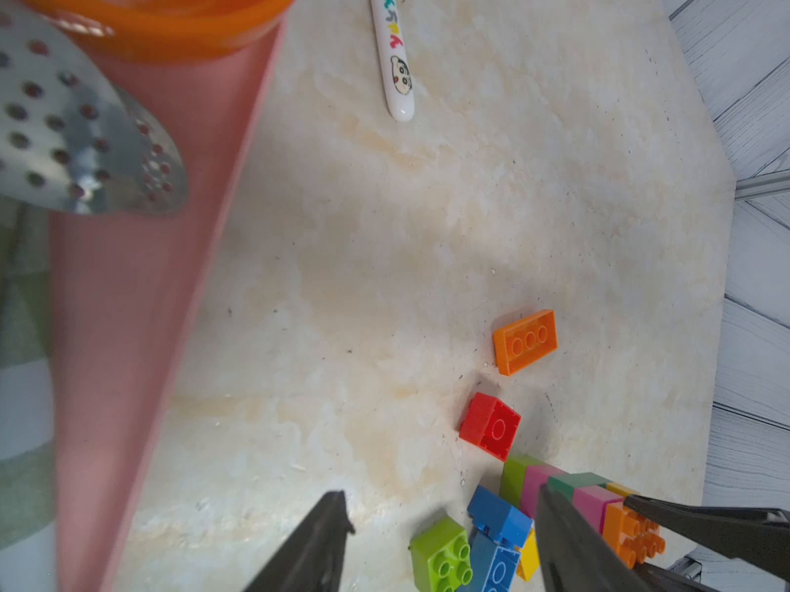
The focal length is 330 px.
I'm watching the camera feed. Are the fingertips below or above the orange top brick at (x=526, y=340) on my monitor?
below
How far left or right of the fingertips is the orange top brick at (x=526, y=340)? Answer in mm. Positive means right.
72
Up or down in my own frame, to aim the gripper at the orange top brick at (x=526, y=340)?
down
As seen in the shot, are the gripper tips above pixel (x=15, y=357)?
no
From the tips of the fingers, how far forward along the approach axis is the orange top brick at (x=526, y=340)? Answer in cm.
15.9
